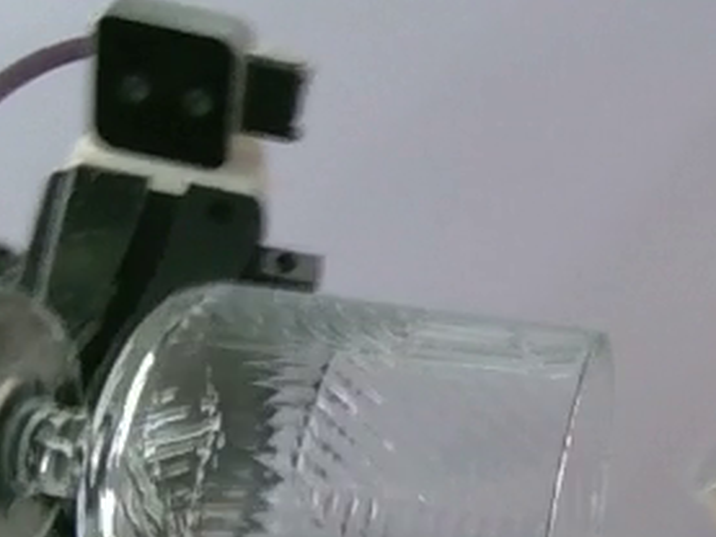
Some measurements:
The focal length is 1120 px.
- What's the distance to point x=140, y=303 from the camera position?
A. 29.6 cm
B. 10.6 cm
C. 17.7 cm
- A
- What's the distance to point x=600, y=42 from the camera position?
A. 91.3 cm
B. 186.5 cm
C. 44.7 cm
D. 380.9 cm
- A
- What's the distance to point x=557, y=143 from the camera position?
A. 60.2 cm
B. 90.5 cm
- B
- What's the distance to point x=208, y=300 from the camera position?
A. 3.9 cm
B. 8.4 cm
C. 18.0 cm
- C
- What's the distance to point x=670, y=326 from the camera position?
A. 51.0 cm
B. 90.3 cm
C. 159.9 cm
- B
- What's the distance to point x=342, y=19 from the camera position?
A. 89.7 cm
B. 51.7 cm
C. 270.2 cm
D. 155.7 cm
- A
